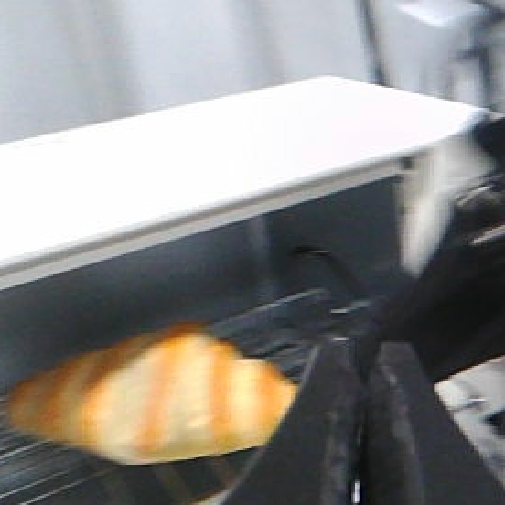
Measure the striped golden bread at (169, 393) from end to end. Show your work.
Actual span ~ 14.6 cm
Edge pixels: (8, 418), (283, 377)
Apparent span = sqrt((283 - 8)**2 + (418 - 377)**2) = 278 px
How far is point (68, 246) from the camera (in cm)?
37.2
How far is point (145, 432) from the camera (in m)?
0.415
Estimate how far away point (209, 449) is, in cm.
42.1
